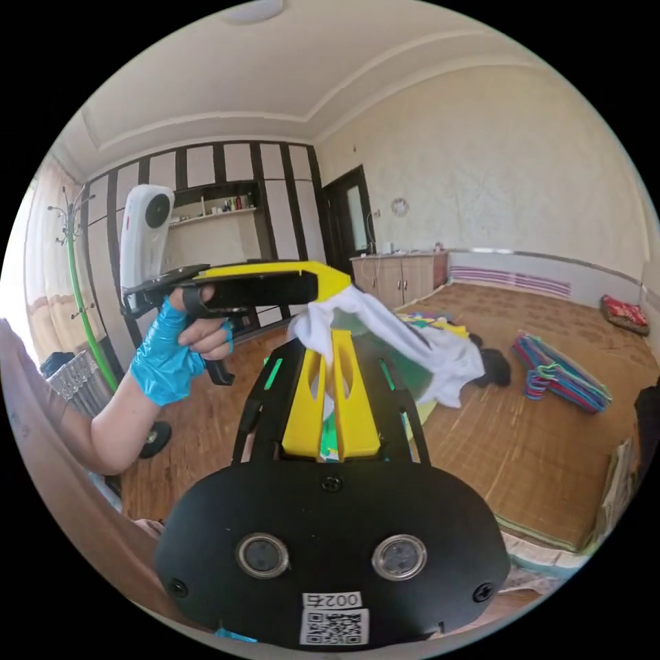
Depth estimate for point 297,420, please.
about 7 centimetres
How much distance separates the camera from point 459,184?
about 162 centimetres
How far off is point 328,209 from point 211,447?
about 434 centimetres
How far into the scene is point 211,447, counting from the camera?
about 117 centimetres
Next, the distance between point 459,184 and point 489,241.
about 80 centimetres
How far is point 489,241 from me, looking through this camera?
about 165 centimetres
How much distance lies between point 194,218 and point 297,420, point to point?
about 402 centimetres
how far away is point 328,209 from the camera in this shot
about 359 centimetres
